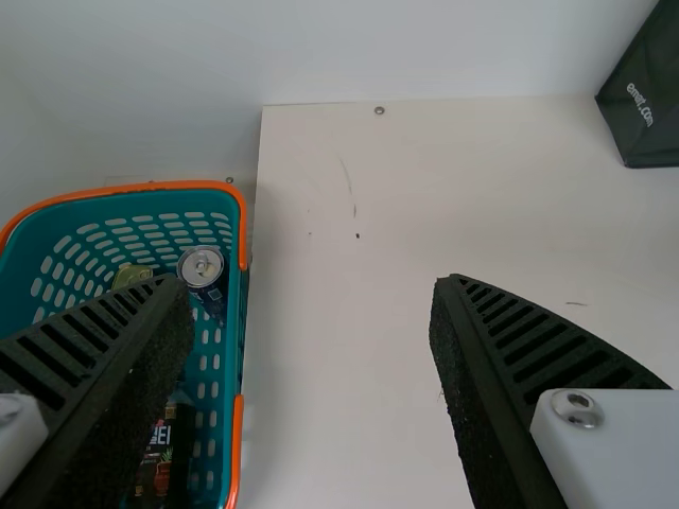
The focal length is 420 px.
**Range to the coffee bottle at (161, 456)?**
Close to 18.1 in.

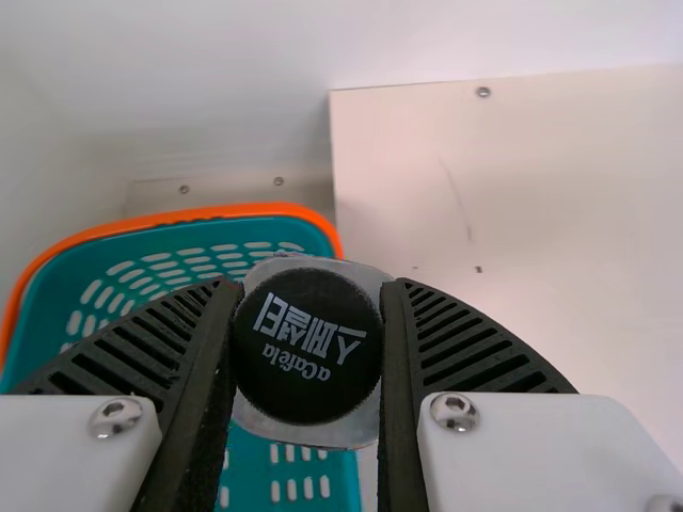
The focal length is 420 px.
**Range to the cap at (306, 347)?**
Close to 4.0 in.

